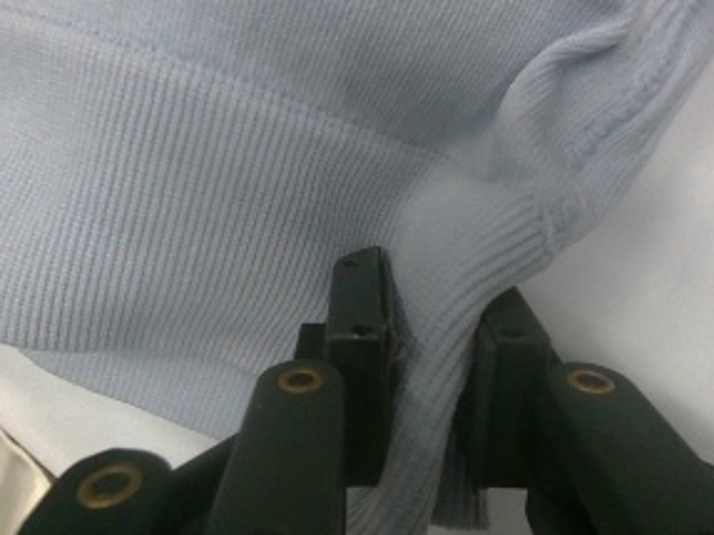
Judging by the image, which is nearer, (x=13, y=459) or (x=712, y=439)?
(x=712, y=439)

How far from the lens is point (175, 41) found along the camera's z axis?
0.291 feet

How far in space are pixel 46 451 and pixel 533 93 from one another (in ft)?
0.433

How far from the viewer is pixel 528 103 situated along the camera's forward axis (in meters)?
0.092

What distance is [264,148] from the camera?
0.094 meters

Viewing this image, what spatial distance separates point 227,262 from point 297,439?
0.155ft

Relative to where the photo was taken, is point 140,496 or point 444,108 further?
point 444,108

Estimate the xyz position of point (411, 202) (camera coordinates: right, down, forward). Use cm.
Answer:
(1.0, -1.2, 10.1)

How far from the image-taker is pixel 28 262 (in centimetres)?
9.0

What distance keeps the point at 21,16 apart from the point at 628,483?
4.40 inches

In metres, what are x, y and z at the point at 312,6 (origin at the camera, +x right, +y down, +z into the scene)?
(-0.008, -0.044, 0.091)

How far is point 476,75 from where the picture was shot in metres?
0.096

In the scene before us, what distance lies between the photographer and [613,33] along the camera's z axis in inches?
3.64

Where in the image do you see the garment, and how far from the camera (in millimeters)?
(210, 158), 93 millimeters

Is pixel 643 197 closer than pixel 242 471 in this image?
No

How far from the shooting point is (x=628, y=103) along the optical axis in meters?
0.093

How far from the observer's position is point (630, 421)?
0.201 feet

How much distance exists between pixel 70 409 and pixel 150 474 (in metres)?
0.075
